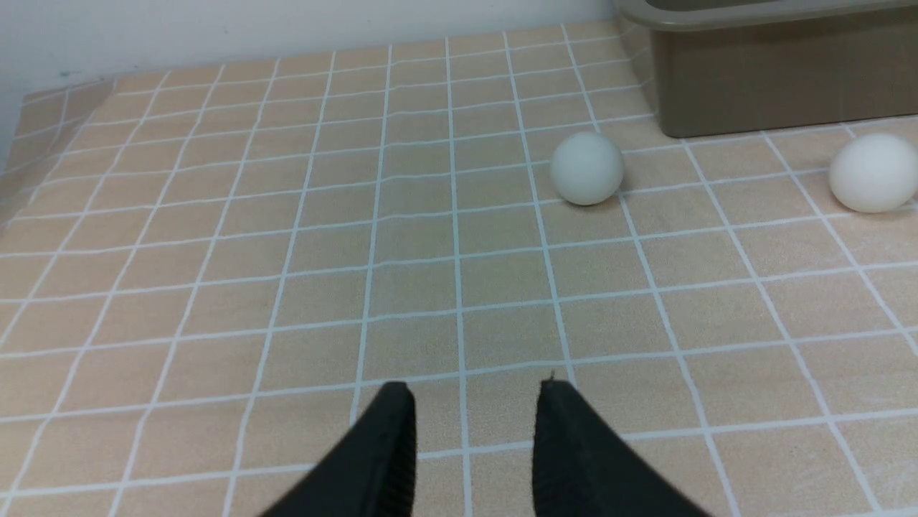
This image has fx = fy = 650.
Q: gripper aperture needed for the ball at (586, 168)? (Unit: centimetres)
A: 4.0 centimetres.
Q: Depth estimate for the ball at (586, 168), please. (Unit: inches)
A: 13.7 inches.
